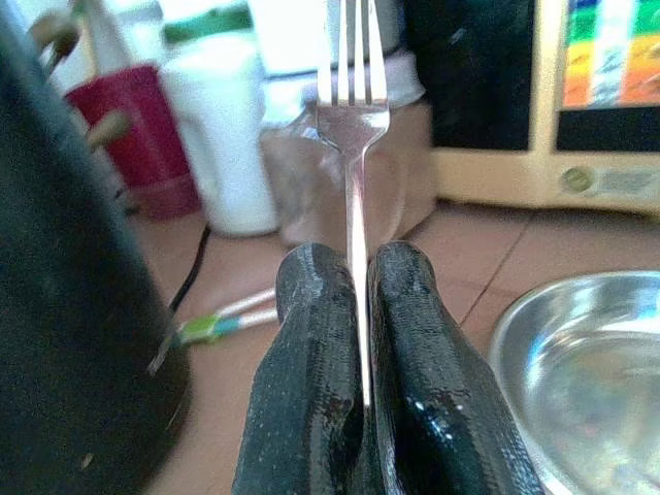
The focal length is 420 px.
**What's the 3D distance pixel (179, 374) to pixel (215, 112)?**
Estimated: 23.3 cm.

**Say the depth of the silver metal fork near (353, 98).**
12.5 cm.

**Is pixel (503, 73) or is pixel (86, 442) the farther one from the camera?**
That would be pixel (503, 73).

